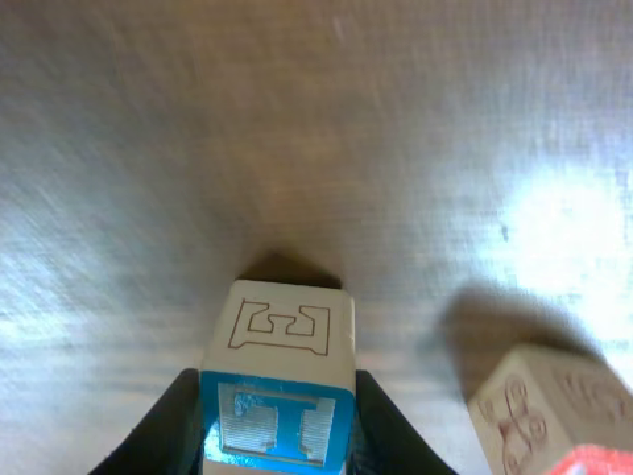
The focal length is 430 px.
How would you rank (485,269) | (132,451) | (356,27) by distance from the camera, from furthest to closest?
(485,269) → (356,27) → (132,451)

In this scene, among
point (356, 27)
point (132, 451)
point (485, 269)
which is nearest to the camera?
point (132, 451)

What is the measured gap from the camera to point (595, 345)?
121 mm

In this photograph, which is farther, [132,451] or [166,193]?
[166,193]

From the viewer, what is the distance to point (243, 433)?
8.4 centimetres

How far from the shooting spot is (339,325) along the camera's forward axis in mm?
93

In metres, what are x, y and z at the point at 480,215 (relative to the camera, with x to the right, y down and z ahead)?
(0.037, -0.005, 0.101)

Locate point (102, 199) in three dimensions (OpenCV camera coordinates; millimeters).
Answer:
(-50, -9, 95)

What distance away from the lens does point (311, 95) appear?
0.09m

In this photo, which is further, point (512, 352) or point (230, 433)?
point (512, 352)

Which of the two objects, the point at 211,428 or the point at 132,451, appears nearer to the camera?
the point at 132,451

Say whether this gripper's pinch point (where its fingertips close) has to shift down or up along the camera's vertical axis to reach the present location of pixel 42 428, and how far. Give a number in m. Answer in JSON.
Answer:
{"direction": "down", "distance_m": 0.029}

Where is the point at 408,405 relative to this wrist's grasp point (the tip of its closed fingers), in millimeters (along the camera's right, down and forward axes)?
(37, 16, 37)

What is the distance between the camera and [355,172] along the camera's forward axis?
0.09 metres

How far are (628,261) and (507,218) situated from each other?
33mm

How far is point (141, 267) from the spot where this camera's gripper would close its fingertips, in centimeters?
4.5

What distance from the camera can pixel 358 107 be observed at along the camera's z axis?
8.7 centimetres

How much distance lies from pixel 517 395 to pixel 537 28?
0.09 meters

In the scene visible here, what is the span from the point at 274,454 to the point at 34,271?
75 mm

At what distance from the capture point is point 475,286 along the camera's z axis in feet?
0.36

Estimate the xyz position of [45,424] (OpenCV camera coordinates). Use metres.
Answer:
(-0.090, 0.062, 0.133)

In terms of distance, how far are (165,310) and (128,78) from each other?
0.06 m

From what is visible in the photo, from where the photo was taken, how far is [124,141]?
0.09m

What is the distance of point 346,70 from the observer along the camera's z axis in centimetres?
8.4

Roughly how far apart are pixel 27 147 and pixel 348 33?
72mm

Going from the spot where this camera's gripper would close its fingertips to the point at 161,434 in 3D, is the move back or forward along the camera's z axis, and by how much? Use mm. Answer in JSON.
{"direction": "back", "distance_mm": 31}
